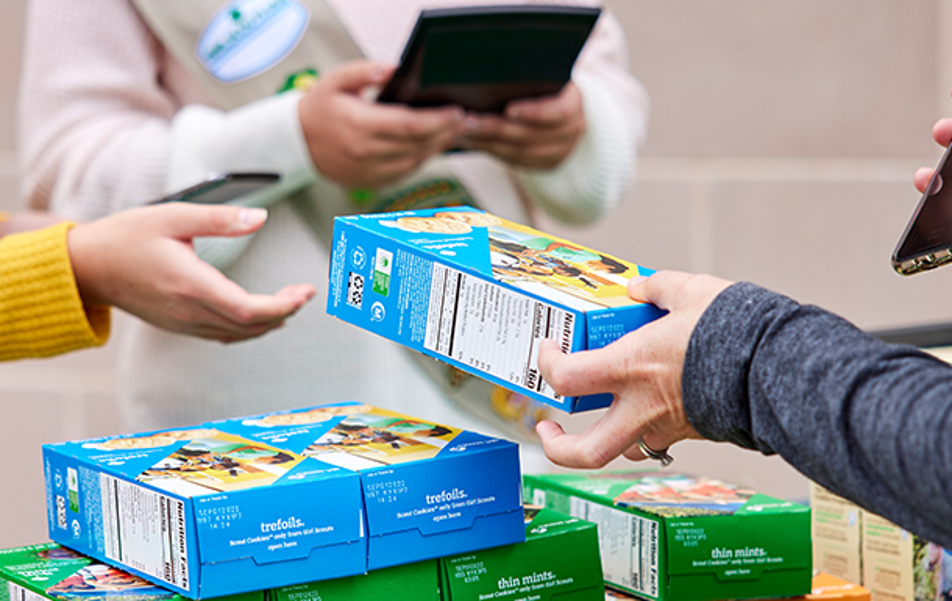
**i need the depth for the black phone at column 222, row 188
Round it. Tell me briefly.**
It's about 106 centimetres away.

**What is the depth value of the cardboard cookie box at column 481, row 292? Round it. Tell me briefly.**
Somewhere near 79 centimetres.

**If I'm looking through this camera, how far away is the spot at pixel column 603, row 370? Round it. Tell me briefly.**
Maybe 75 centimetres.

**Range to the spot at pixel column 426, row 47? Round it. Tell me briefly.**
108 centimetres.

**Quick one: depth of the spot at pixel column 336, row 105? Round it. Tell me briefly.**
It's 113 centimetres away.

**Tell me the distance from the viewpoint to the spot at pixel column 325, row 36. Round it. Tell me briefly.**
Maybe 120 centimetres.

**what's the real distance the black phone at column 222, row 188 to the cardboard cookie box at column 481, row 292
Round it. Tell me briefly.**
~33 centimetres

